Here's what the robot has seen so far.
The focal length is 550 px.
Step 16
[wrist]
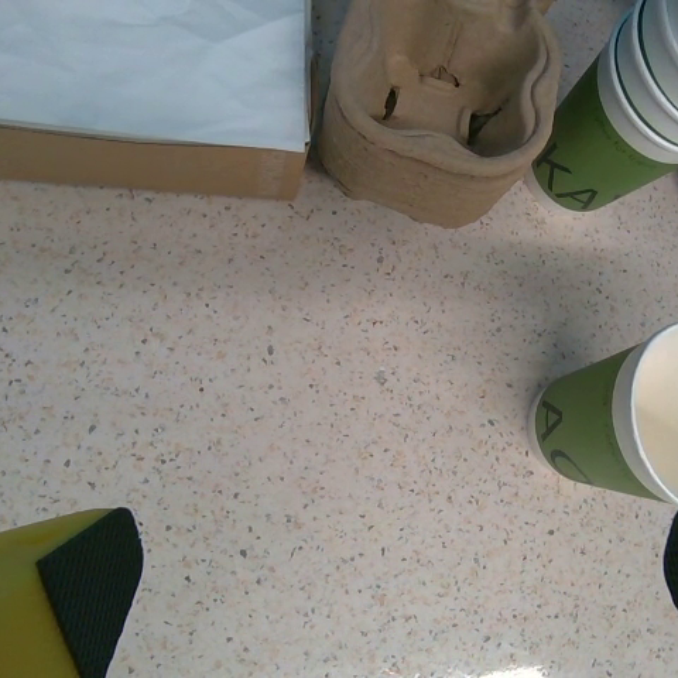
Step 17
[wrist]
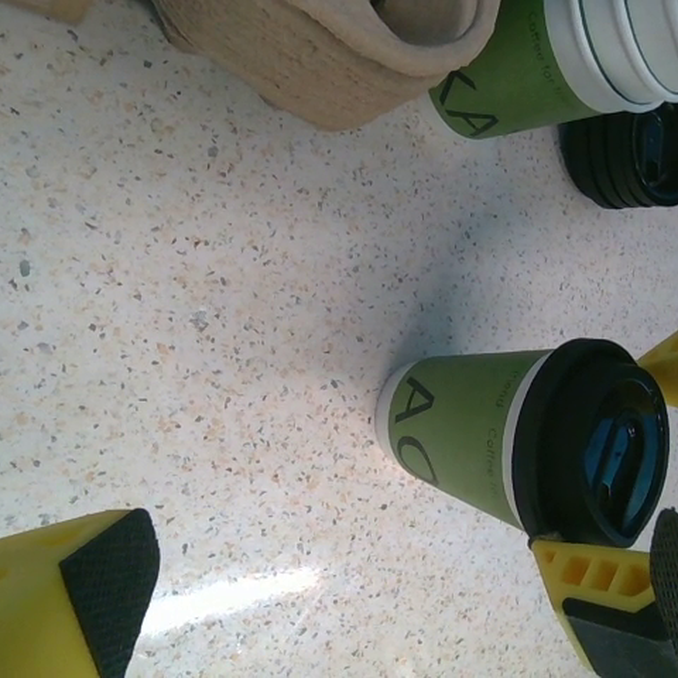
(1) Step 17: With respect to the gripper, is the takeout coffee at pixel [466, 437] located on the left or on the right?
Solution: right
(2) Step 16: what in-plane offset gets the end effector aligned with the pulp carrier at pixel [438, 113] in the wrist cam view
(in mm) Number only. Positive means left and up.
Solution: -17, +47
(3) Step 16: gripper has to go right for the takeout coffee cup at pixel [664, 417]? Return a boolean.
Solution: true
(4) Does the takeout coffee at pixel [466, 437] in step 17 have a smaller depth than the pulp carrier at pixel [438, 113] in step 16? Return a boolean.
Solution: true
